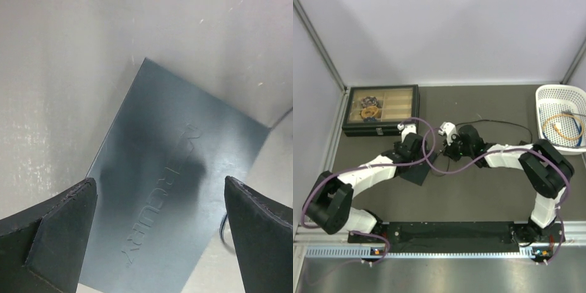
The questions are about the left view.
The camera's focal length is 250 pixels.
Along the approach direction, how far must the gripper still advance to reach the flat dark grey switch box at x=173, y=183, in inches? Depth-wise, along the approach, the flat dark grey switch box at x=173, y=183 lies in front of the fingers by 0.4 inches.
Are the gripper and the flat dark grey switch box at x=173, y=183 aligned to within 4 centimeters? Yes.
